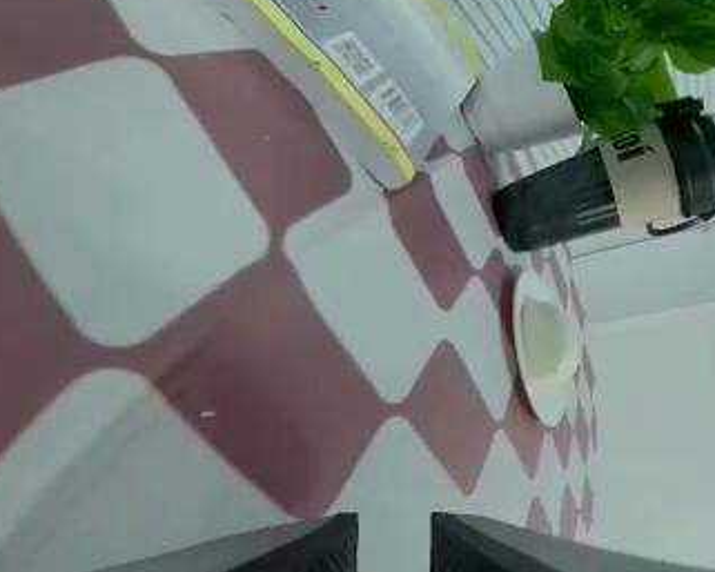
Q: Using depth, how far is the spot at pixel (x=404, y=70) from the spot at pixel (x=152, y=379)? In m, please. Leave out the unit.
A: 0.211
Q: Camera distance of the spot at pixel (x=404, y=70)? In m, please. Leave out the unit.
A: 0.197
Q: From the viewpoint of this shot, is the spot at pixel (x=578, y=94) under 0.42 m away?
A: Yep
Q: What's the range from the camera to the spot at pixel (x=152, y=379)? In m, please. Leave out the unit.
A: 0.086
Q: Quick one: depth of the spot at pixel (x=613, y=406)? In m, please. Leave out the unit.
A: 1.730
Q: which of the spot at pixel (x=644, y=199) and the spot at pixel (x=228, y=99) does the camera see from farther away
A: spot at pixel (x=644, y=199)
